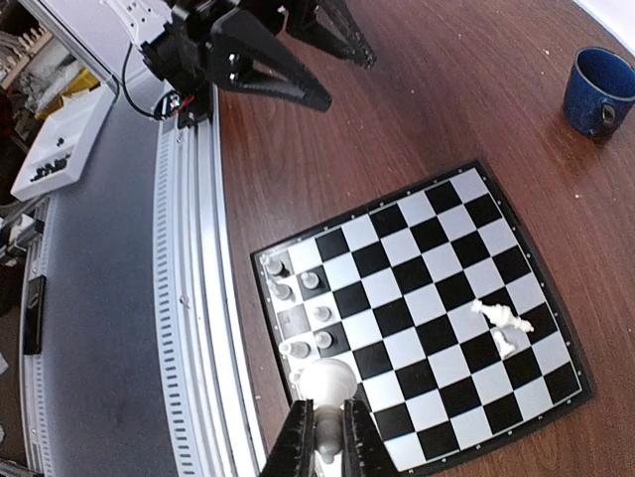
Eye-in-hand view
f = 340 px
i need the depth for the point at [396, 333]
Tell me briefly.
About 11.9 in.
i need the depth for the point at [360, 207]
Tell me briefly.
About 14.3 in.
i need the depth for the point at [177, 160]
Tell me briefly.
About 19.8 in.
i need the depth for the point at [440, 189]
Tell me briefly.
About 13.4 in.
